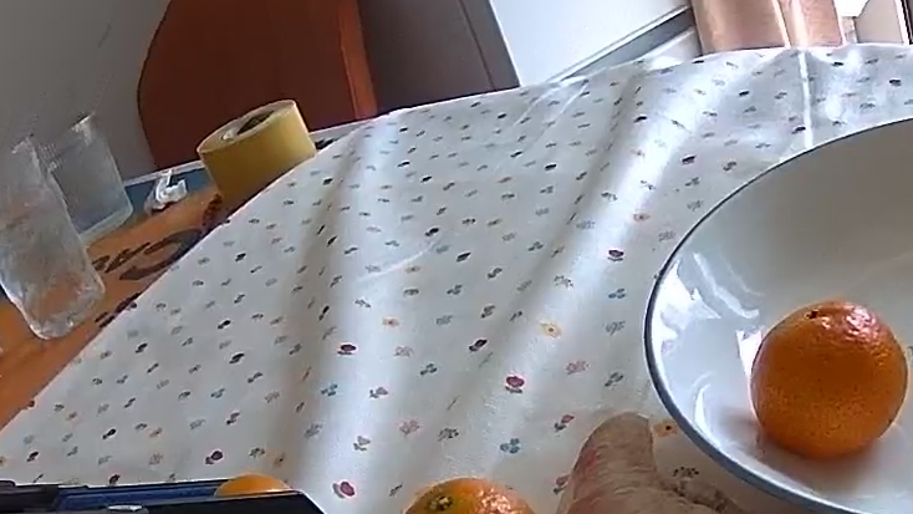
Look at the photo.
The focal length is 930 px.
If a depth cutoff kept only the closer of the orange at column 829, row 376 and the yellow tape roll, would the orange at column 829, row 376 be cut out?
No.
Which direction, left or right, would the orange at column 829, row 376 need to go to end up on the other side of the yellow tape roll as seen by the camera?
Left.
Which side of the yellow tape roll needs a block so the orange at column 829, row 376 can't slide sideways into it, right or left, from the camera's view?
Right.
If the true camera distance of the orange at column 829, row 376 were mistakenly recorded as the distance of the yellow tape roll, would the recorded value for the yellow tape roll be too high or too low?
Too low.
